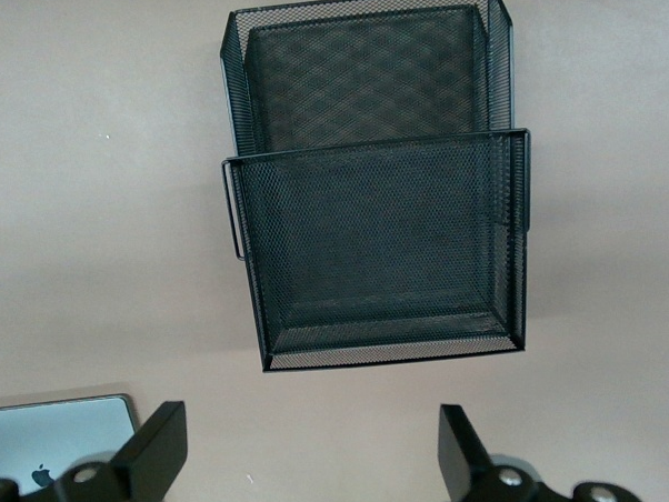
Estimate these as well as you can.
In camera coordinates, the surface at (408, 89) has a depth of 19.0 in.
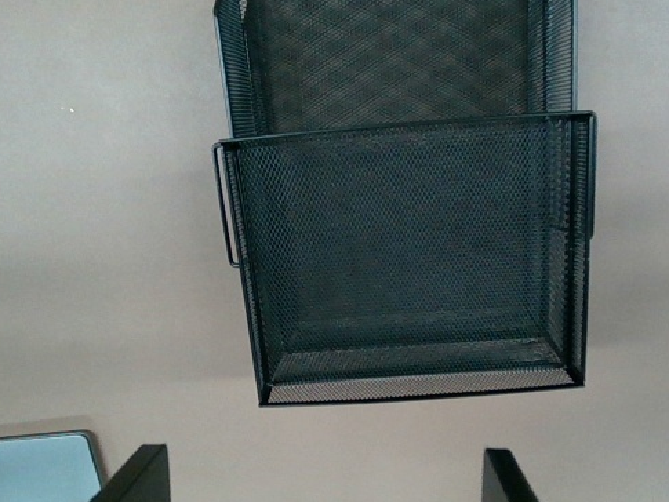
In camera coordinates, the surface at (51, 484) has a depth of 24.0 in.
